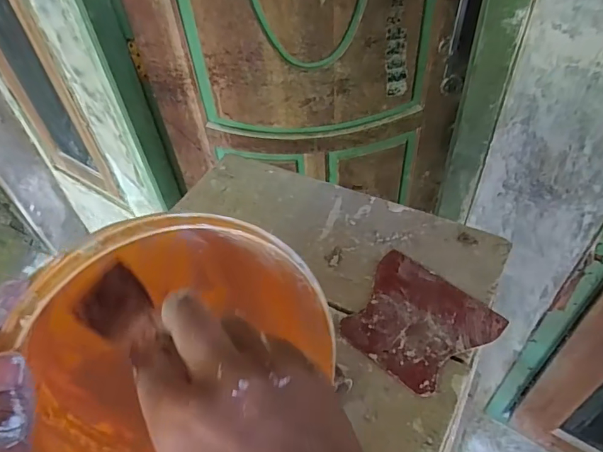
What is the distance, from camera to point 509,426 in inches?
36.19

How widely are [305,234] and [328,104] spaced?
2.361ft

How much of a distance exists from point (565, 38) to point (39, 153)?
166.8 cm

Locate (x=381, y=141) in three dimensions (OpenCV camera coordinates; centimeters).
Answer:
(21.7, -23.1, 120.2)

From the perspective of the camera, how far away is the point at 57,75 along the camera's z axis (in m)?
1.126

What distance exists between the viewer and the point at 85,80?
1033 millimetres

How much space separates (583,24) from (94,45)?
2.912ft

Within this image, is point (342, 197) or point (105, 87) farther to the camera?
point (105, 87)

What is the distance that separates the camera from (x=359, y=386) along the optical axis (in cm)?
35.6

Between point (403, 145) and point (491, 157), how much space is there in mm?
677

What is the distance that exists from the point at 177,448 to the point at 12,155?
5.620 ft

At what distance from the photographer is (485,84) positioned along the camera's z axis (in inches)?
19.29

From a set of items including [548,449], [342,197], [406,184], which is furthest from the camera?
[406,184]

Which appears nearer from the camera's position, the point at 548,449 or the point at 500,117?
the point at 500,117

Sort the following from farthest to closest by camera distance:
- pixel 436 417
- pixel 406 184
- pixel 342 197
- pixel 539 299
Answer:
pixel 406 184 → pixel 539 299 → pixel 342 197 → pixel 436 417

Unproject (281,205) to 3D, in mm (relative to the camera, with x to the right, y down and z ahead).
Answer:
(-23, -23, 490)

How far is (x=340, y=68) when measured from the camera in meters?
1.032

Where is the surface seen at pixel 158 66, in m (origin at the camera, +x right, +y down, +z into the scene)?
(-0.326, -0.364, 1.003)

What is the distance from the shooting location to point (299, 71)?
1033mm

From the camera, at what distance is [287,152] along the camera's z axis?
3.961ft

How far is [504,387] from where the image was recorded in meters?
0.854

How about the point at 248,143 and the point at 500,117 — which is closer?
the point at 500,117

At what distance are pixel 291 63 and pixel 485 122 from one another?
610 mm
